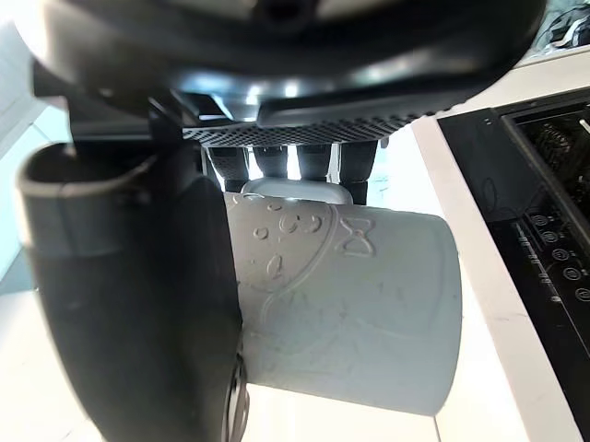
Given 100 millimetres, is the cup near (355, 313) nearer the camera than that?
yes
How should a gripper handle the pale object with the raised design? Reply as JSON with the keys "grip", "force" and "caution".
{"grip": "close the fingers around its sides", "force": "gentle but firm", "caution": "avoid dropping or knocking it"}
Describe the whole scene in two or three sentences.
Black gripper parts fill the top and left of a close-up view, next to a pale cup-like object with a raised cartoon-style design. The surroundings are mostly bright white. At the right is a glossy black panel with small printed markings.
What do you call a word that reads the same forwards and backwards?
A palindrome
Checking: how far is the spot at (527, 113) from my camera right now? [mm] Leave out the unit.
449
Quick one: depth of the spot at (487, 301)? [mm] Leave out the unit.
279
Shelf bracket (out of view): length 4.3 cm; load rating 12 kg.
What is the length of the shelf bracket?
4.3 cm
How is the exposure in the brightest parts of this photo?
Overexposed, washed out to white
